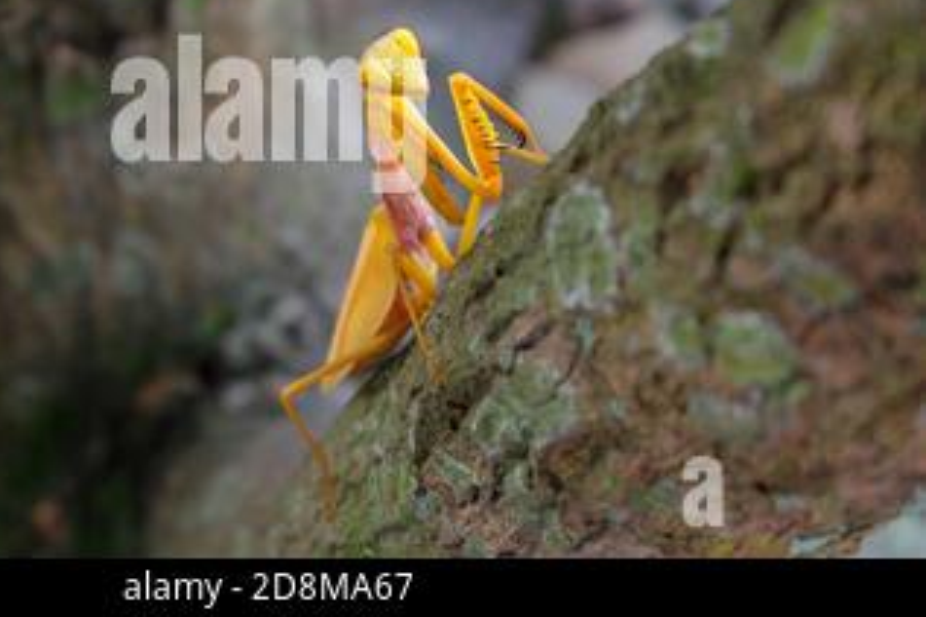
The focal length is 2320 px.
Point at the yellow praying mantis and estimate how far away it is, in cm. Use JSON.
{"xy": [407, 217], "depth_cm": 33.7}
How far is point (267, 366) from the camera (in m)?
0.454
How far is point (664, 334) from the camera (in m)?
0.294
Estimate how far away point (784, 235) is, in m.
0.283
